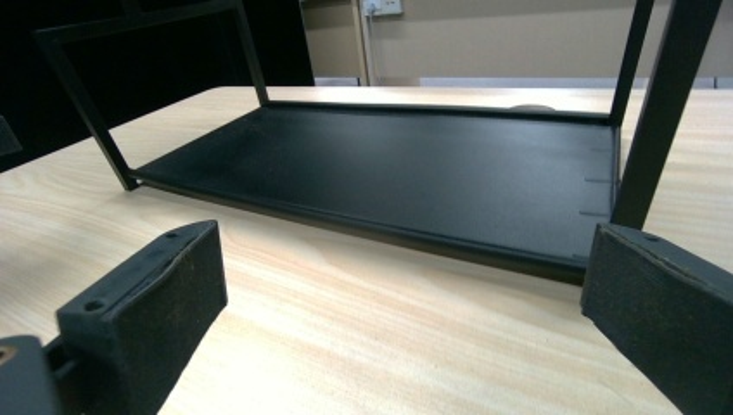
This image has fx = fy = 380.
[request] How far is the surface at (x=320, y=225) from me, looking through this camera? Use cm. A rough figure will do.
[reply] 32
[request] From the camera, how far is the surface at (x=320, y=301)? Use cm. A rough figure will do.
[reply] 25
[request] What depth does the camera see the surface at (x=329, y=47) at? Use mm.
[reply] 1721
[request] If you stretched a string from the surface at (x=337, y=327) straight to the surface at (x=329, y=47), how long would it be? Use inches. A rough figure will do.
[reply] 67
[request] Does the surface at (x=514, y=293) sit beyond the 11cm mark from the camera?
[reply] Yes.
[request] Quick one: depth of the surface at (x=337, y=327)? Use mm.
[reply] 229
